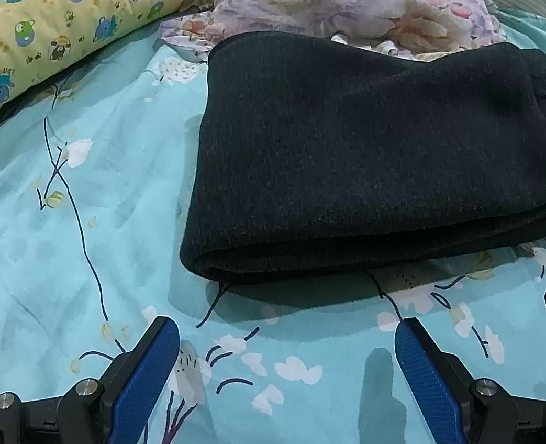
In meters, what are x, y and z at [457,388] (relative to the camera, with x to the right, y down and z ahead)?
(0.049, 0.044, 0.068)

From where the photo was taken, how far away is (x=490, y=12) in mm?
331

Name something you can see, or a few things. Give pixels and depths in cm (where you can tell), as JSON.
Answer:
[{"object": "dark pants", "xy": [372, 164], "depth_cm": 13.1}, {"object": "turquoise flowered bed sheet", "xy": [31, 248], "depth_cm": 15.7}, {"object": "yellow cartoon-print pillow", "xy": [11, 2]}]

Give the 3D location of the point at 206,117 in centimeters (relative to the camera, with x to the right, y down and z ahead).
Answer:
(-3.3, -5.2, 15.3)

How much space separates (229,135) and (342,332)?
0.097m

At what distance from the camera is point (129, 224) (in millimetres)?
174

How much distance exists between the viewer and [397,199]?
11.8cm

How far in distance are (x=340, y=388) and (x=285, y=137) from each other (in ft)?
0.344

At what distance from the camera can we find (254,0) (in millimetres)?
309

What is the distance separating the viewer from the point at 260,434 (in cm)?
10.1

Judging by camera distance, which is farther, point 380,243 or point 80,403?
point 380,243

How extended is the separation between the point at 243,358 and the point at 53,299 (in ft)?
0.350

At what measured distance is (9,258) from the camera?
0.150 metres

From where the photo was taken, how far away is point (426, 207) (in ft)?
0.385

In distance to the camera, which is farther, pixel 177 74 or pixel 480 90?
pixel 177 74

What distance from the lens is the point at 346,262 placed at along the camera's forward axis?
13.0 centimetres

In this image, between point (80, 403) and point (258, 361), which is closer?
point (80, 403)

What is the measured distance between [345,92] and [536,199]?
0.117 metres
